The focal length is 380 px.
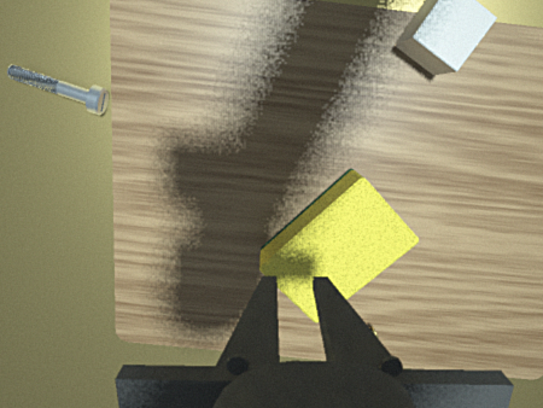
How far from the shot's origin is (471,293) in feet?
1.04

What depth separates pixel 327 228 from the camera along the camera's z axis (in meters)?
0.26

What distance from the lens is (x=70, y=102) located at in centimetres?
27.5

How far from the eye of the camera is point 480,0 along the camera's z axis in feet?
0.86

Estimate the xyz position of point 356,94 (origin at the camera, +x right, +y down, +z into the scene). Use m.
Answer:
(0.061, -0.078, 0.275)

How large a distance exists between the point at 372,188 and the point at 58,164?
0.23 meters

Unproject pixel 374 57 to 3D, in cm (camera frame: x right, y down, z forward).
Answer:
(7.2, -10.2, 26.9)

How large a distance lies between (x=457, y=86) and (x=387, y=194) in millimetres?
90

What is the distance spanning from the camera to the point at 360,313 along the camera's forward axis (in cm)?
32.2

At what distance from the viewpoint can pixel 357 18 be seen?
0.862 feet

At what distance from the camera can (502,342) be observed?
1.084 feet

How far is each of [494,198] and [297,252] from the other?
163 millimetres

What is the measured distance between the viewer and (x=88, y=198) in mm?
294

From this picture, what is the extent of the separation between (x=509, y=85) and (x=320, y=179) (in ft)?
0.49
